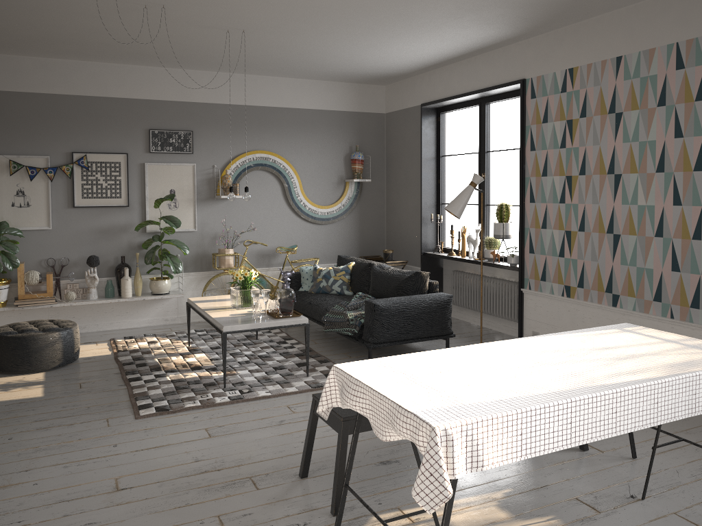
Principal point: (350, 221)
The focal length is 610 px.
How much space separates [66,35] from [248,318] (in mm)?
3114

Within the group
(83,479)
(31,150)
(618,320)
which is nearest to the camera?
(83,479)

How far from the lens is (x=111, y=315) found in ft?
22.6

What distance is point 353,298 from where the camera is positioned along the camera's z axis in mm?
6006

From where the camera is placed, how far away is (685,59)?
4.35 meters

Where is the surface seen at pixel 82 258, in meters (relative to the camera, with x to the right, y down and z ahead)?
(-2.98, 0.41, 6.73)

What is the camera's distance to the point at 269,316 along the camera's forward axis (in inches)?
201

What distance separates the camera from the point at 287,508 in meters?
2.97

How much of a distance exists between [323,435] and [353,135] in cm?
496

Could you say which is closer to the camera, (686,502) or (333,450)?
(686,502)

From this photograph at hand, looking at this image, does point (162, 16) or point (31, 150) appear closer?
point (162, 16)

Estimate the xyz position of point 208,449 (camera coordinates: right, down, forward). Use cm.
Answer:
(-86, 137, 365)

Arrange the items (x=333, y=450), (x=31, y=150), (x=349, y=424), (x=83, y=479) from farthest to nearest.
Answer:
(x=31, y=150) > (x=333, y=450) > (x=83, y=479) > (x=349, y=424)

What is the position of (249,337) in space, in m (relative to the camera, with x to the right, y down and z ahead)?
(-1.07, 1.22, 6.37)

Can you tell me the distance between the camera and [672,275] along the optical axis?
14.7 ft

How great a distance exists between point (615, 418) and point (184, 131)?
234 inches

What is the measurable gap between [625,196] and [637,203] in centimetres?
12

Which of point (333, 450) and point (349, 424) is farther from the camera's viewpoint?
point (333, 450)

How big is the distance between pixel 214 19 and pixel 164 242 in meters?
2.83

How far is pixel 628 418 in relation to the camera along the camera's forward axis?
2.36 metres

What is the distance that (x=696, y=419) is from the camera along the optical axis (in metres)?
4.09

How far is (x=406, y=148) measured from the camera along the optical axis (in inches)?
309

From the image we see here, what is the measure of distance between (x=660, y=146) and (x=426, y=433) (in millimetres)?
3520
